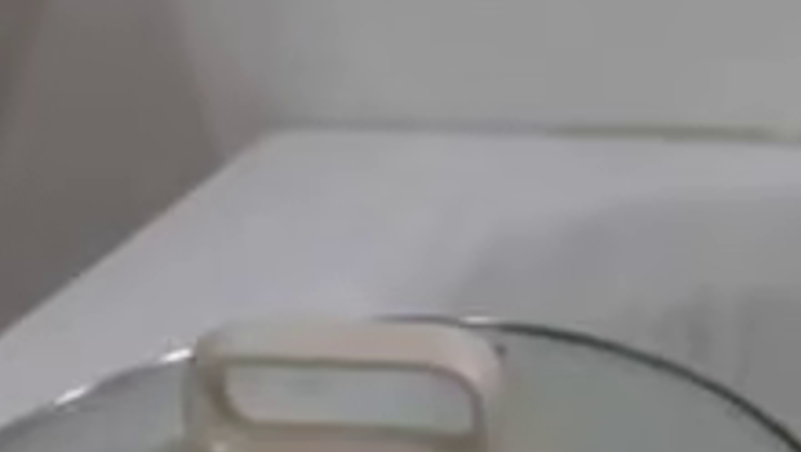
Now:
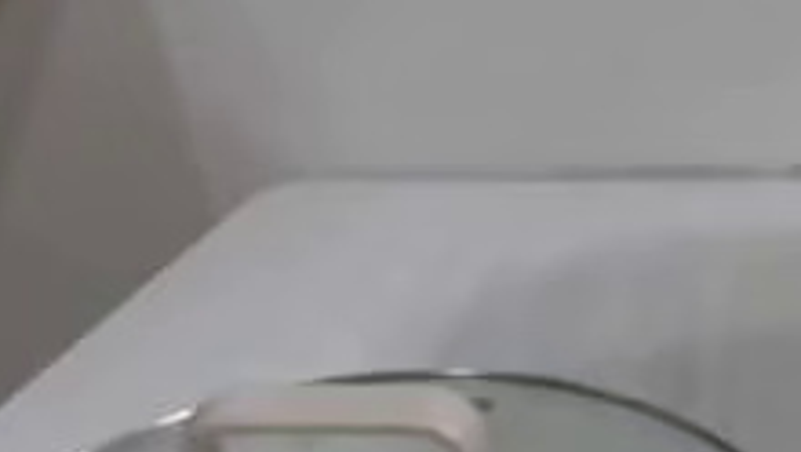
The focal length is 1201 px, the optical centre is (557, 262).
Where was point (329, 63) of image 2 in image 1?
[341, 8]
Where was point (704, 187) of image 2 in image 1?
[721, 148]
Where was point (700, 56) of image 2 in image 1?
[722, 13]
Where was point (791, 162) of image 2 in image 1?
out of view
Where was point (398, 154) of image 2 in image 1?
[408, 105]
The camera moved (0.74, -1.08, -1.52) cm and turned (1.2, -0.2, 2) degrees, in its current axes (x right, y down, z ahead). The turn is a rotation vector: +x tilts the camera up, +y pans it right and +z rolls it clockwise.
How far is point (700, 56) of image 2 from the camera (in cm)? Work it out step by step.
In image 1: (722, 13)
Lens distortion: small
Without the rotation = (722, 13) rotated by (-1.2, 0.2, -2) degrees = (717, 33)
Parallax in y = 33 - 56 = -23 px
Pixels from centre = 33 - 262 = -229 px
Depth = (focal length * move down - pixels from centre * move ahead) / parallax = (1201 * (-1.08) - (-229) * (-1.52)) / (-23) = (-1297.08 - 348.08) / (-23) = -1645.16 / (-23) = 71.5 cm
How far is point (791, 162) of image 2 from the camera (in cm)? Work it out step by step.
In image 1: out of view, so can't triangulate
Depth by eye: about 72.4 cm
